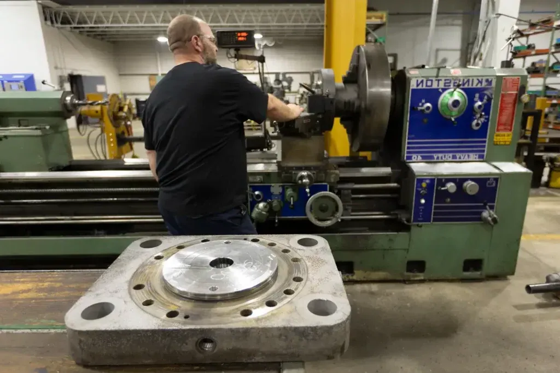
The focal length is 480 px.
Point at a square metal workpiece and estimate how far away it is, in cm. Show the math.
Location: (213, 304)
Edges: (65, 318), (345, 293)
Apparent size = √((345 − 65)² + (318 − 293)²) = 281 px
Actual size ≈ 59.8 cm
Depth = focal length × actual size / apparent size = 480 × 59.8 / 281 = 102.1 cm
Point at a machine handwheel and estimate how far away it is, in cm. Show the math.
Location: (324, 208)
Edges: (305, 212), (342, 206)
Apparent size = √((342 − 305)² + (212 − 206)²) = 37 px
Actual size ≈ 19.2 cm
Depth = focal length × actual size / apparent size = 480 × 19.2 / 37 = 249.1 cm
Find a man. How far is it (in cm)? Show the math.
Location: (203, 135)
Edges: (199, 19), (204, 234)
Apparent size = √((204 − 199)² + (234 − 19)²) = 215 px
Actual size ≈ 85.8 cm
Depth = focal length × actual size / apparent size = 480 × 85.8 / 215 = 191.6 cm
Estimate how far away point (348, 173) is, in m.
2.539
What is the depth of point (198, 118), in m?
1.828
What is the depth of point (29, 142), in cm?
265.2
